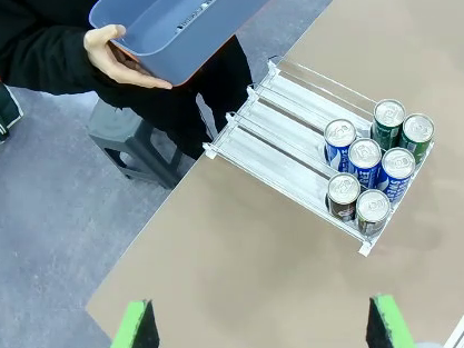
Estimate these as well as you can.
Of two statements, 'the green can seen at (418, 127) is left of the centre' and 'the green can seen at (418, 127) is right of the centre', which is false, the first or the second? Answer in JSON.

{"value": "the first"}

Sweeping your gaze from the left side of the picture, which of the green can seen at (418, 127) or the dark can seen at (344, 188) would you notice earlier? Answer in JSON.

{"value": "the dark can"}

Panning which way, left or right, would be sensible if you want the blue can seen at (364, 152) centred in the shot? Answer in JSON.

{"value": "right"}

